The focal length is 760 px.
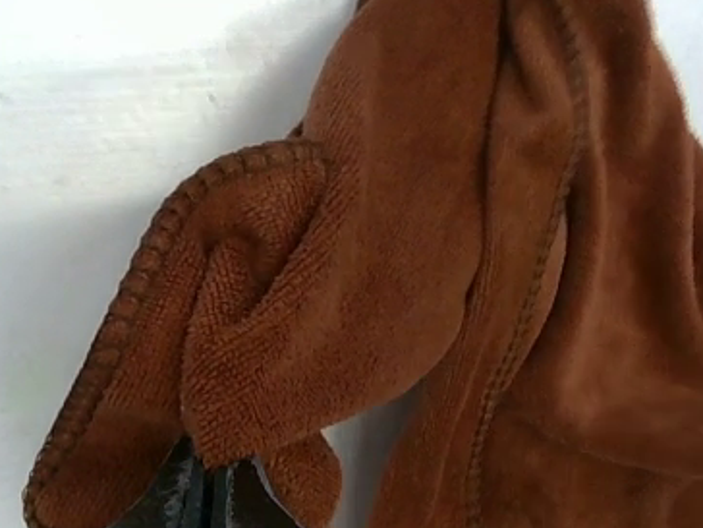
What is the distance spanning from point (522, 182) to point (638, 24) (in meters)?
0.076

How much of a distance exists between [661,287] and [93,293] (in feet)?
0.637

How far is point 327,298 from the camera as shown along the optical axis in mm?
151

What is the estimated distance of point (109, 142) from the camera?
23.2cm

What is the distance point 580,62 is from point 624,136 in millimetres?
36

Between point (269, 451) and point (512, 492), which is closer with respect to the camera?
point (269, 451)

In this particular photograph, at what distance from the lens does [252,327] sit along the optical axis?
0.138m

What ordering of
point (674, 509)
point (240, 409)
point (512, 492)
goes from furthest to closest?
point (674, 509)
point (512, 492)
point (240, 409)

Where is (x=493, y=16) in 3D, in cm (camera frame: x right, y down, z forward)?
(4.2, -7.5, 24.0)

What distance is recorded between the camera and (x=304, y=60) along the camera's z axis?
253 mm

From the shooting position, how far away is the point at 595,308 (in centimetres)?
26.2

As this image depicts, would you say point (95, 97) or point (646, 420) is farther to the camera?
point (646, 420)

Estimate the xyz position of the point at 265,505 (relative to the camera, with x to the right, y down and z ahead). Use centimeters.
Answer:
(-1.2, 3.3, 10.2)

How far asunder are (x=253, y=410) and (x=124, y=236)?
123mm

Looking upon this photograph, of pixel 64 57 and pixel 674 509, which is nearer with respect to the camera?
pixel 64 57

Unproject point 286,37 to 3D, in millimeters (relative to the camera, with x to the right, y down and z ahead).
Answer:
(-22, -73, 250)

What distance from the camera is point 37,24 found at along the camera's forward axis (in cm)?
22.1

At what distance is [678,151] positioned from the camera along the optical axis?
0.268m

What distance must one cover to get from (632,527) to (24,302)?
0.227 m

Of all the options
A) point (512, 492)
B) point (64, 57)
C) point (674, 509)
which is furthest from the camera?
point (674, 509)

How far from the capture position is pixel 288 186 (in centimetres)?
15.4

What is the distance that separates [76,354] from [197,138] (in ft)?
0.263

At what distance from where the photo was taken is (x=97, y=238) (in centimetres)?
23.3
